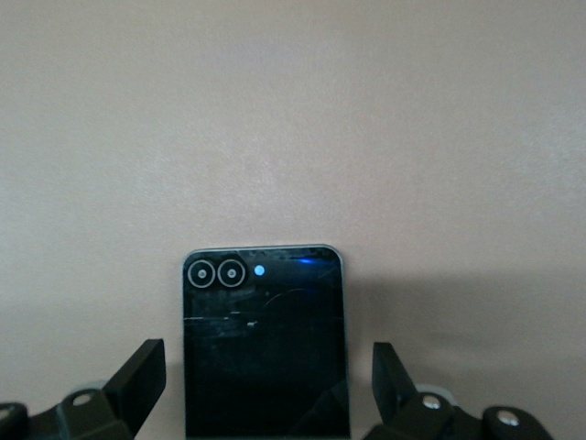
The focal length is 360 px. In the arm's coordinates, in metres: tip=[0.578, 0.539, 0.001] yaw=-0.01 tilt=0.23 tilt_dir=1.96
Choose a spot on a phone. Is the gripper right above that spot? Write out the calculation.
Phone: at (265, 345)
Spot straight below the gripper: (271, 350)
Gap right in the image ≈ 0.000 m
Gap up in the image ≈ 0.006 m
Image right, in the arm's axes = (cos(yaw), sin(yaw)) = (cos(-0.01), sin(-0.01)) = (1.000, -0.010)
Image up, in the arm's axes = (-sin(yaw), cos(yaw)) = (0.010, 1.000)
Move = gap right * image right + gap up * image up = 0.000 * (1.000, -0.010) + 0.006 * (0.010, 1.000) = (0.000, 0.006) m
Target = tip + move = (0.578, 0.539) + (0.000, 0.006) = (0.578, 0.545) m
Distance to move = sqrt(0.000^2 + 0.006^2) = 0.006 m
Lined up (within 0.02 m)? 0.006 < 0.02, so yes
